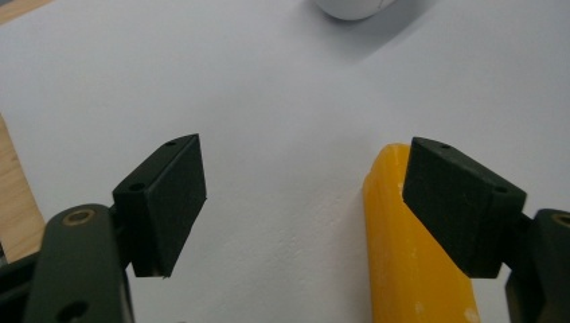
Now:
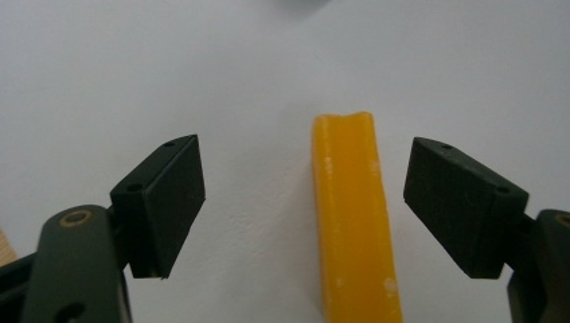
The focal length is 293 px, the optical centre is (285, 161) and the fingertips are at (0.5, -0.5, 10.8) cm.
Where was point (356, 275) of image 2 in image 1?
[436, 302]
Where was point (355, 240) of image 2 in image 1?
[432, 266]
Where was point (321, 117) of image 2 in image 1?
[392, 146]
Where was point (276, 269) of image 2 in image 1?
[325, 298]
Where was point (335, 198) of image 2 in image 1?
[410, 222]
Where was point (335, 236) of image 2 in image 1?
[411, 260]
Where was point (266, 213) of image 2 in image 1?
[316, 239]
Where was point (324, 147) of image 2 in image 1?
[396, 173]
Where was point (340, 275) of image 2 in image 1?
[419, 300]
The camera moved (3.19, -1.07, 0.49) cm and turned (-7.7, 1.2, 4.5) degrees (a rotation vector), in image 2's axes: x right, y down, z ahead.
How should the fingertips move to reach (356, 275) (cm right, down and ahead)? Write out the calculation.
Same point in image 1: (436, 302)
Lens distortion: small
With the camera's turn undone = (436, 302) rotated by (7.7, -1.2, -4.5) degrees = (429, 244)
Parallax in x = 429 - 356 = 73 px
Pixels from centre = 429 - 285 = 144 px
Depth = (focal length * move right - pixels from centre * move ahead) / parallax = (293 * 3.19 - 144 * 0.49) / 73 = (934.67 - 70.56) / 73 = 864.11 / 73 = 11.8 cm
Right of the camera = (x - centre x) * depth / focal length = (356 - 285) * 11.8 / 293 = 2.9 cm
Down from the camera = (y - centre y) * depth / focal length = (275 - 161) * 11.8 / 293 = 4.6 cm
From the fingertips = (right, down, depth) - fingertips = (2.9, 4.6, 11.8) - (0.5, -0.5, 10.8) = (2.4, 5.1, 1.0) cm
Between the fingers? no
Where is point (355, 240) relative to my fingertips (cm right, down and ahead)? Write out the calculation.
Same point in image 1: (432, 266)
Lens distortion: small
With the camera's turn undone = (432, 266) rotated by (7.7, -1.2, -4.5) degrees = (425, 212)
Parallax in x = 425 - 355 = 70 px
Pixels from centre = 425 - 285 = 140 px
Depth = (focal length * move right - pixels from centre * move ahead) / parallax = (293 * 3.19 - 140 * 0.49) / 70 = (934.67 - 68.6) / 70 = 866.07 / 70 = 12.4 cm
Right of the camera = (x - centre x) * depth / focal length = (355 - 285) * 12.4 / 293 = 3.0 cm
Down from the camera = (y - centre y) * depth / focal length = (240 - 161) * 12.4 / 293 = 3.3 cm
From the fingertips = (right, down, depth) - fingertips = (3.0, 3.3, 12.4) - (0.5, -0.5, 10.8) = (2.5, 3.8, 1.6) cm
Between the fingers? no
